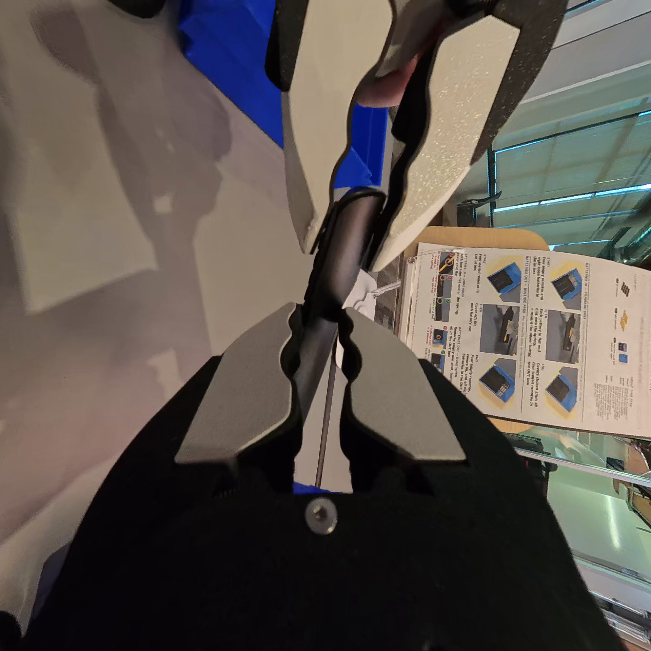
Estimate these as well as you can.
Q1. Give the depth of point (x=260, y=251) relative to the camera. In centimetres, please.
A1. about 37.4 centimetres

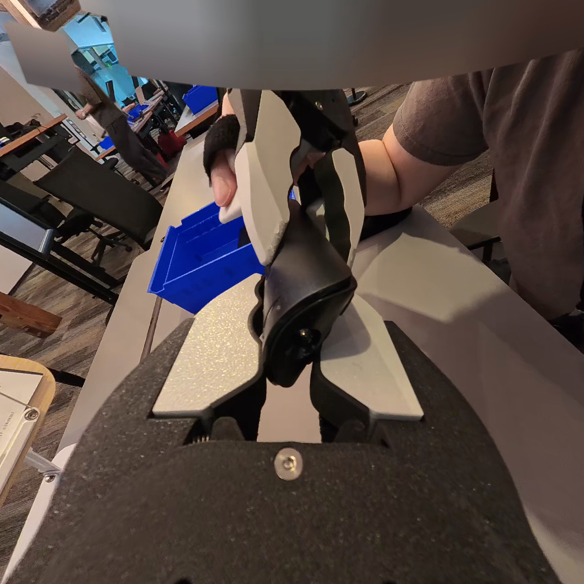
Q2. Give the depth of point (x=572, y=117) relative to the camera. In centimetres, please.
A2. about 17.7 centimetres

